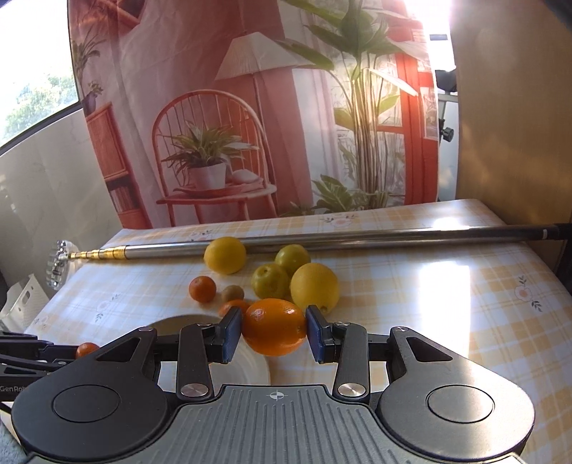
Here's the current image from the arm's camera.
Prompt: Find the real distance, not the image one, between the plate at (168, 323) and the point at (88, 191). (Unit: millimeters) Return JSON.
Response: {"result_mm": 1234}

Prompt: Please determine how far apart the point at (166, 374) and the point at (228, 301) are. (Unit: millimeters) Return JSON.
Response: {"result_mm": 128}

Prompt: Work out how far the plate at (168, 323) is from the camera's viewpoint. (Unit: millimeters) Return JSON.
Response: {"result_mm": 291}

